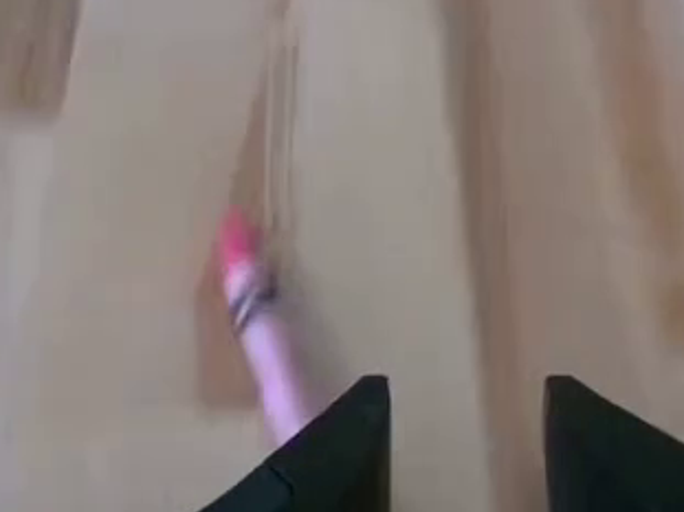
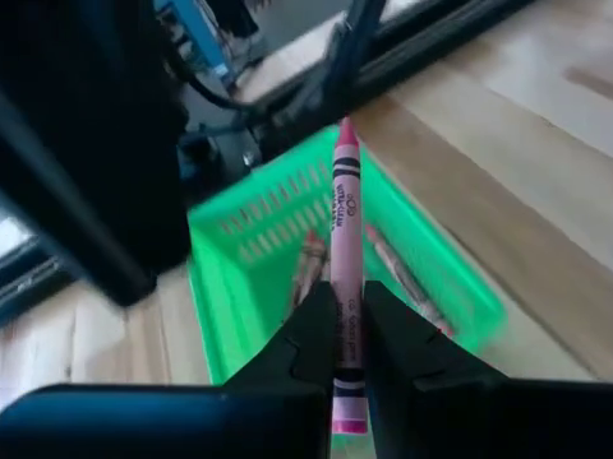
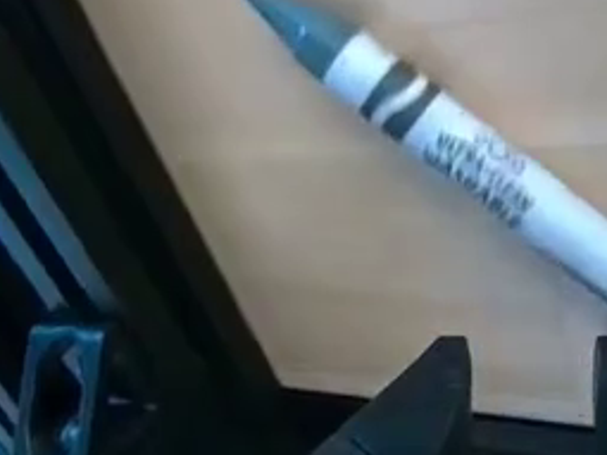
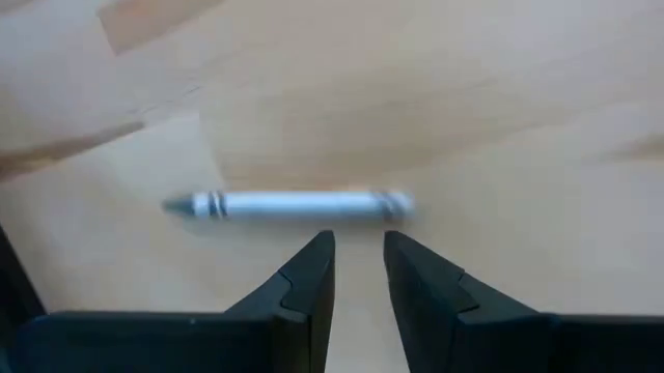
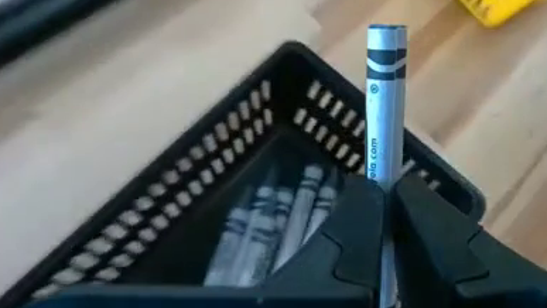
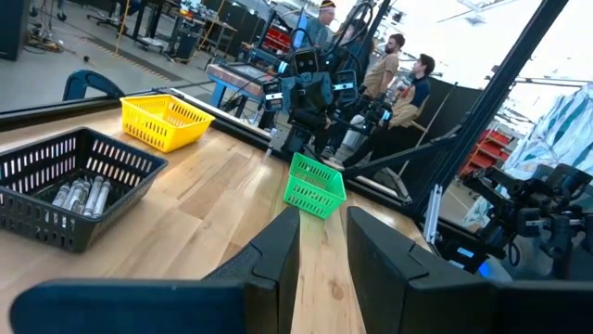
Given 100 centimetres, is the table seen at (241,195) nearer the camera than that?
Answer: Yes.
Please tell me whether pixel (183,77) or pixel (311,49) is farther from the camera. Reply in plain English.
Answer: Ranking pixel (183,77) and pixel (311,49) by depth, the farther comes out as pixel (183,77).
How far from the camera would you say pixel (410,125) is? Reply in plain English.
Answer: From the viewpoint of this photo, pixel (410,125) is 361.1 centimetres away.
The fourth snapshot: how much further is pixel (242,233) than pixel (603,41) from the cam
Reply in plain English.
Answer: The difference in camera distance, pixel (242,233) minus pixel (603,41), is 3.2 centimetres.
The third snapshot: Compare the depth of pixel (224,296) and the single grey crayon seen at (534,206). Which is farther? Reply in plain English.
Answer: As for pixel (224,296) and the single grey crayon seen at (534,206), the farther away is pixel (224,296).
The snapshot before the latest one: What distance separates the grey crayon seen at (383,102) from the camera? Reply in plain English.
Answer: The depth of the grey crayon seen at (383,102) is 9.5 centimetres.
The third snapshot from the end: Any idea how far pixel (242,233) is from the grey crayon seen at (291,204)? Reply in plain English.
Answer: From pixel (242,233) to the grey crayon seen at (291,204) it is 2.4 centimetres.
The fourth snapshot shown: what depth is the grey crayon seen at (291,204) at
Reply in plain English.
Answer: Seen from the camera, the grey crayon seen at (291,204) lies at a depth of 12.4 centimetres.
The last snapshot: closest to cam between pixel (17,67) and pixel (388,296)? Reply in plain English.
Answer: Of pixel (17,67) and pixel (388,296), the camera is closer to pixel (388,296).
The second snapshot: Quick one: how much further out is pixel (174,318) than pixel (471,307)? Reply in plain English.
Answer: Pixel (174,318) is farther from the camera than pixel (471,307) by 12.4 centimetres.
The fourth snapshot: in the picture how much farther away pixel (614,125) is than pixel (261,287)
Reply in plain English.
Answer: Pixel (614,125) is farther from the camera than pixel (261,287) by 3.6 centimetres.
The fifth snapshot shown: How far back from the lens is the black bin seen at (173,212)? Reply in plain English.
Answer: From where the picture was taken, the black bin seen at (173,212) is about 20.8 centimetres away.
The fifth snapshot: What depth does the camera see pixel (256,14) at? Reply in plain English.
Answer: Pixel (256,14) lies at roughly 26.6 centimetres from the camera.
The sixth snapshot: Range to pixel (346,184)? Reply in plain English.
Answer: Measured from the camera, pixel (346,184) is 77.7 centimetres away.
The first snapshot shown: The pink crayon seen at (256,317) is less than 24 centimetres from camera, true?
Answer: Yes.
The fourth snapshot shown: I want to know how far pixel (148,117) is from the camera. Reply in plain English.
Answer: The estimated depth of pixel (148,117) from the camera is 12.5 centimetres.
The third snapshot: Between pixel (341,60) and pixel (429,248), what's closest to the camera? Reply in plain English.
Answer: Between pixel (341,60) and pixel (429,248), the one more in the foreground is pixel (341,60).
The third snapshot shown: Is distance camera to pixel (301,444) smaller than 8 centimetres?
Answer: No.
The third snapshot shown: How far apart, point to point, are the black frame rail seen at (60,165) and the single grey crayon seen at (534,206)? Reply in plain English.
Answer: The distance of the black frame rail seen at (60,165) from the single grey crayon seen at (534,206) is about 7.8 centimetres.
